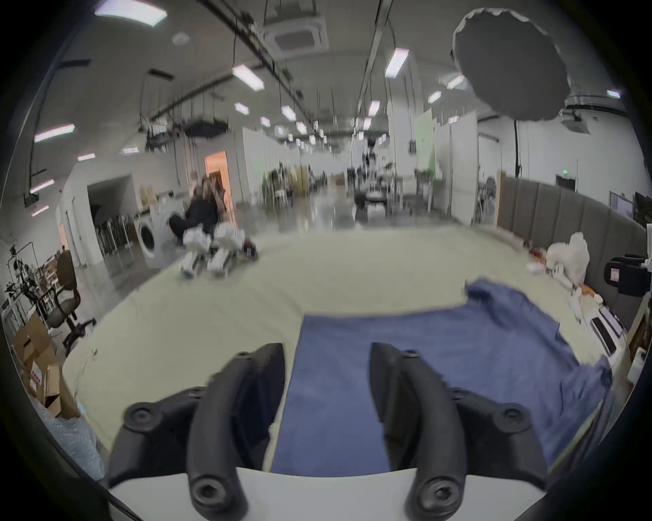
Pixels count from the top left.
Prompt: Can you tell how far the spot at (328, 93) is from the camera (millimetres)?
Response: The camera is 5302 millimetres from the spot at (328, 93).

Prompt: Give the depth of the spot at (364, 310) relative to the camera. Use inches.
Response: Depth: 17.3 inches.

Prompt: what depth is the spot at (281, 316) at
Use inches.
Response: It's roughly 17.4 inches from the lens.

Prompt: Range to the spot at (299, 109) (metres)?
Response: Its depth is about 5.643 metres.

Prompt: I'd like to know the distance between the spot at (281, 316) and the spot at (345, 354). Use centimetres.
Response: Approximately 18.8 centimetres.

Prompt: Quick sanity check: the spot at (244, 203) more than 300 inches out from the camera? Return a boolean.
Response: false

